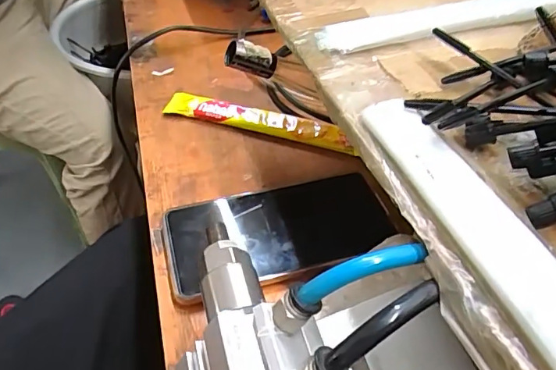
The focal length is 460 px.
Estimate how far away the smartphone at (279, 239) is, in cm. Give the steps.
Opposite edges: (166, 260), (380, 202)
Physical size across the view ≈ 16.2 cm
Size in pixels = sqrt((380 - 166)^2 + (260 - 202)^2) = 222 px
Distance from the camera = focal length * physical size / size in pixels = 460 * 16.2 / 222 = 33.6 cm
